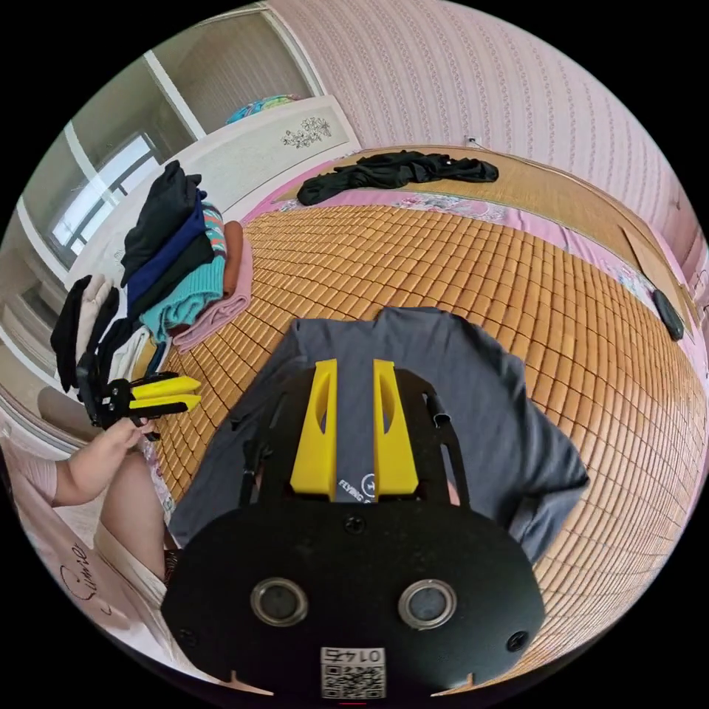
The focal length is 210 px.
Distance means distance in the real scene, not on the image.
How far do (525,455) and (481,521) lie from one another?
6.85 inches

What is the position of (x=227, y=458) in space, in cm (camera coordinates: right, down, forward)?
(-17.9, 13.4, 24.0)

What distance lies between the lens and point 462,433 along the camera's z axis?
7.16 inches

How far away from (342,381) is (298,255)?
325mm

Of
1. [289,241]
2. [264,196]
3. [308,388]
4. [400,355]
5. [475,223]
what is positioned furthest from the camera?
[264,196]

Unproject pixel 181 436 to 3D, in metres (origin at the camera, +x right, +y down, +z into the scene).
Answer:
(-0.318, 0.136, 0.286)

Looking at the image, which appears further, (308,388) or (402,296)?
(402,296)

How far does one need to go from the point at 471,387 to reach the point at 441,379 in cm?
3.4

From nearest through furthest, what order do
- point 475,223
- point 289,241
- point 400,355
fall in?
point 400,355, point 475,223, point 289,241

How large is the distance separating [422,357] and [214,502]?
351 millimetres

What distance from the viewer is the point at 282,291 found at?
36.0cm

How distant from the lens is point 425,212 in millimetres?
367

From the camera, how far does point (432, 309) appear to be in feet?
0.811

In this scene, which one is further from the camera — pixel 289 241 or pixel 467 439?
pixel 289 241

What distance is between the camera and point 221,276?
0.310 metres

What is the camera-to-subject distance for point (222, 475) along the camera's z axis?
23.2 centimetres

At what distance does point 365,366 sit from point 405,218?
0.353 meters

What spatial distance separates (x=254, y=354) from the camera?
1.012 feet

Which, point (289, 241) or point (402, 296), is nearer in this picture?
point (402, 296)

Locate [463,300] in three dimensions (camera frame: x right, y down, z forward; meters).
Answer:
(0.144, -0.082, 0.245)

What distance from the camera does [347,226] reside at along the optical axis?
1.349 ft

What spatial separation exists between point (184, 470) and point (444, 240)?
0.606 meters

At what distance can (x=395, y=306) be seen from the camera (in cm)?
27.3
